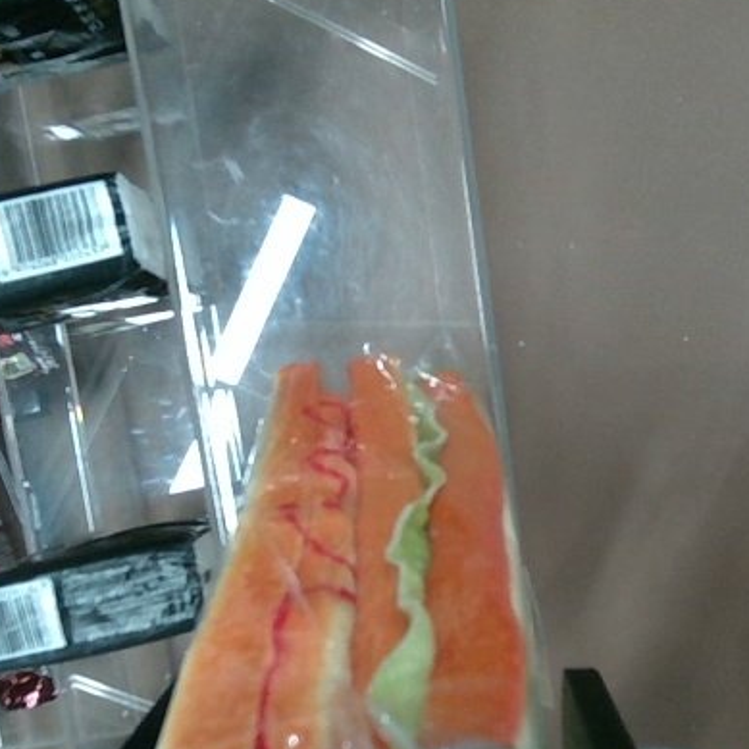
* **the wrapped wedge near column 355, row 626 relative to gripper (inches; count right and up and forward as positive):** [-0.1, 1.3, -2.0]
